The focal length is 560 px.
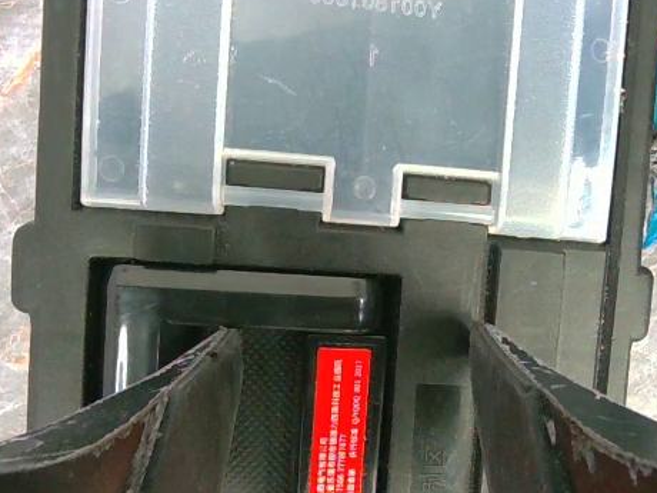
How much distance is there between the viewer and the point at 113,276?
142 mm

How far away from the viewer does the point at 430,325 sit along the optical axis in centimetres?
14.8

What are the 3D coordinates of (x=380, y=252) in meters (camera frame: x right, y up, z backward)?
(0.014, -0.002, -0.147)

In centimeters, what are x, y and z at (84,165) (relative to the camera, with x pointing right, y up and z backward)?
(-5.9, 2.0, -14.1)

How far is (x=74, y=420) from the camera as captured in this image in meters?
0.089

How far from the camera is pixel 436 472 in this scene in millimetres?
148

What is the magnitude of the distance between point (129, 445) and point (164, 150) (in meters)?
0.081

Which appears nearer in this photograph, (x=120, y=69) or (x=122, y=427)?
(x=122, y=427)

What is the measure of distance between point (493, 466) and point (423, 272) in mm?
51

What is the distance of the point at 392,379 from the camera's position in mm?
148

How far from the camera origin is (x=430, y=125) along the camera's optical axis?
0.147m

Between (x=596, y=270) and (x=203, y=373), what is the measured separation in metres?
0.108

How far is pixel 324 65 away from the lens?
0.144 metres

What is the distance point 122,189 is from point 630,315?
141 millimetres

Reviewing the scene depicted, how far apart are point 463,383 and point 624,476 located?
0.090 meters

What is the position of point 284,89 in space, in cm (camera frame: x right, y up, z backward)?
(-1.1, 4.0, -14.4)

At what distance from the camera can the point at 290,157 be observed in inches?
5.69

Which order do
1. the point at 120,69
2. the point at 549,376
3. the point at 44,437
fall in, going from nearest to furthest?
the point at 44,437
the point at 549,376
the point at 120,69

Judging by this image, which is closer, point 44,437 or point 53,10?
point 44,437

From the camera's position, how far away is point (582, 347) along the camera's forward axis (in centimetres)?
15.1

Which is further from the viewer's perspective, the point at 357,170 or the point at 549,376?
the point at 357,170

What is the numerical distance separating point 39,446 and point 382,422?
93 millimetres

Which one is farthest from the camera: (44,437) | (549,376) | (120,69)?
(120,69)
